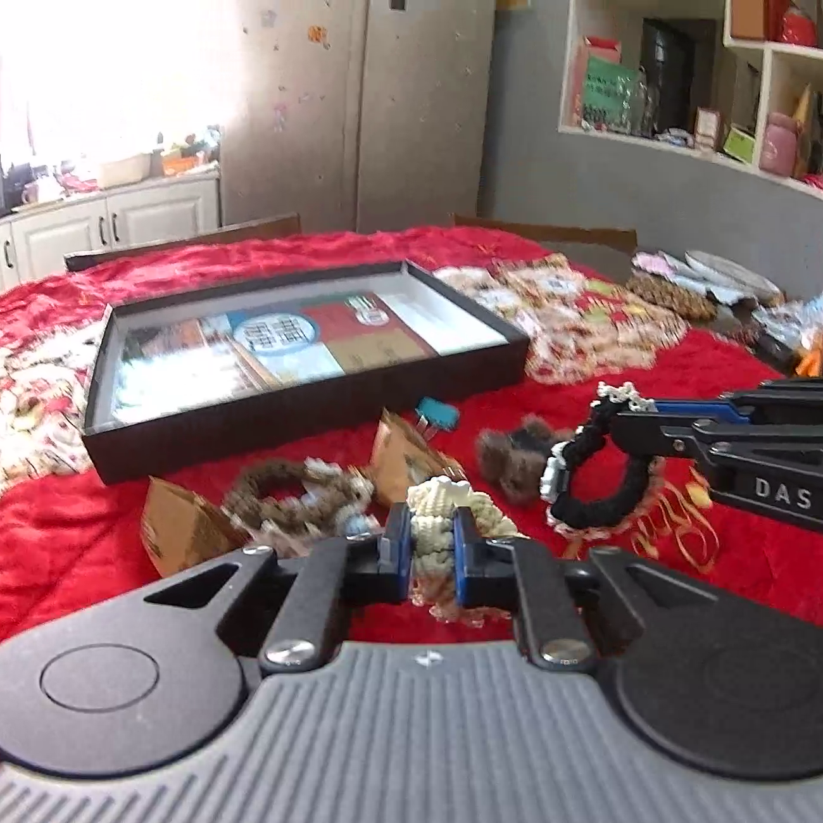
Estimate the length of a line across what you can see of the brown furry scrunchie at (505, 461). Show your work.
True size ≈ 5.1 cm
Edge pixels: (496, 491), (535, 416)
Size in the image = √((535 − 496)² + (491 − 416)²) = 85 px
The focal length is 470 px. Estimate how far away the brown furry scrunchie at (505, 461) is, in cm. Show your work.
Depth = focal length × true size ÷ size in the image = 470 × 5.1 ÷ 85 = 28.2 cm
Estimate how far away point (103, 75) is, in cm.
135.4
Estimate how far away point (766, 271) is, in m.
0.784
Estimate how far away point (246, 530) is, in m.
0.205
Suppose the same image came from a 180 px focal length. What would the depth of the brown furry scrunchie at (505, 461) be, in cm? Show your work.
Depth = focal length × true size ÷ size in the image = 180 × 5.1 ÷ 85 = 10.8 cm
